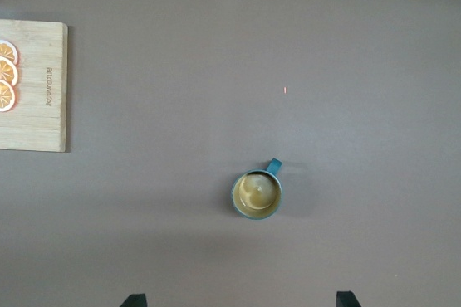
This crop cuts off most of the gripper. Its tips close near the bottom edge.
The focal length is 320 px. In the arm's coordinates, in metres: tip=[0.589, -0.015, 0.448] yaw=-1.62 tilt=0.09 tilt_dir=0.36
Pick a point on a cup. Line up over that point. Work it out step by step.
Cup: at (257, 190)
Spot straight below the gripper: (264, 204)
Gap right in the picture ≈ -0.012 m
Gap up in the picture ≈ 0.026 m
Picture right, in the arm's axes = (cos(yaw), sin(yaw)) = (cos(-1.62), sin(-1.62)) = (-0.049, -0.999)
Picture up, in the arm's axes = (-sin(yaw), cos(yaw)) = (0.999, -0.049)
Move = gap right · picture right + gap up · picture up = -0.012 · (-0.049, -0.999) + 0.026 · (0.999, -0.049) = (0.027, 0.011) m
Goal = tip + move = (0.589, -0.015) + (0.027, 0.011) = (0.616, -0.004) m
Length of the move = √(0.027² + 0.011²) = 0.029 m
Lined up already (within 0.02 m)? 0.029 ≥ 0.02, so no
